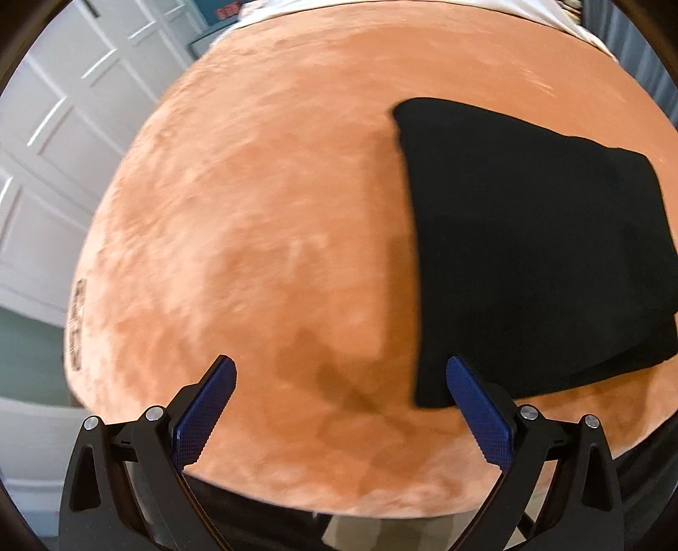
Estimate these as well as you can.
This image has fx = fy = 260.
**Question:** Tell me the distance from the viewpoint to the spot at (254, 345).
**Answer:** 7.0 in

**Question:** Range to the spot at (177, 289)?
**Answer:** 8.1 in

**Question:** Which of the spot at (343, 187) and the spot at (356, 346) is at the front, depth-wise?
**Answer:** The spot at (356, 346)

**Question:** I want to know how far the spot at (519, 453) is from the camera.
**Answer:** 1.9 in

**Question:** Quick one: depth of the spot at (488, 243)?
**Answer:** 6.2 in

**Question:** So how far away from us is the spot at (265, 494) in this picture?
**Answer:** 5.7 in

